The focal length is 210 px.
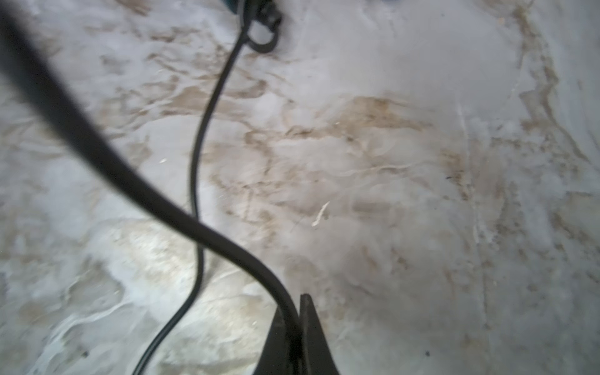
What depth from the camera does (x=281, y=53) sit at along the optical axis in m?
0.15

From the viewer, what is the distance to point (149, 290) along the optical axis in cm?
13.4

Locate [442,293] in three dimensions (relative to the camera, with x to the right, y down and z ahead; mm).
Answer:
(94, 64, 135)

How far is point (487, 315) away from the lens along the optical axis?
13.4 cm

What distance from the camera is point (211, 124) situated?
0.14m

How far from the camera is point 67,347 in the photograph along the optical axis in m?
0.13

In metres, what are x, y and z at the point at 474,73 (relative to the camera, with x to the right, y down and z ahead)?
(0.125, -0.073, 0.146)

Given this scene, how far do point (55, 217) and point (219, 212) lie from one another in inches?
4.23

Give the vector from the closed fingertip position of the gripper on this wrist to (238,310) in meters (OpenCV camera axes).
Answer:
(-0.037, 0.023, 0.038)

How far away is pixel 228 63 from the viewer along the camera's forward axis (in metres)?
0.15

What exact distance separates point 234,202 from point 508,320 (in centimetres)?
18.9

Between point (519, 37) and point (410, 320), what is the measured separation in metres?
0.20

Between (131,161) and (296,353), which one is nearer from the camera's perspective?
(296,353)

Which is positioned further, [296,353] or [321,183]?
[321,183]

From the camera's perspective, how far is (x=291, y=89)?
14.5cm

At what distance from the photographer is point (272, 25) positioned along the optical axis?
135 millimetres

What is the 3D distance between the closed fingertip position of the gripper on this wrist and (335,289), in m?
0.05

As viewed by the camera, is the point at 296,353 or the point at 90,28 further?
the point at 90,28

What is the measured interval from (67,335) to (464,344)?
0.821 feet

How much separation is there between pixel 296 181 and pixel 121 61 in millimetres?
145

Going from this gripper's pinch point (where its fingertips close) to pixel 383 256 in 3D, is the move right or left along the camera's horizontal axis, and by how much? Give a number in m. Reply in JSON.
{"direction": "right", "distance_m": 0.056}

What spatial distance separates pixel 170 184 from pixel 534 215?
241 millimetres

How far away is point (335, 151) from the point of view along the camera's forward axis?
141mm

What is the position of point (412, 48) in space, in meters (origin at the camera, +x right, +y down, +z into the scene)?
(0.082, -0.090, 0.147)

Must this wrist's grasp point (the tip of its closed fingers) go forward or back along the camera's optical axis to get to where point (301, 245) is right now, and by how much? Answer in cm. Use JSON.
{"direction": "forward", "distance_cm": 4.1}
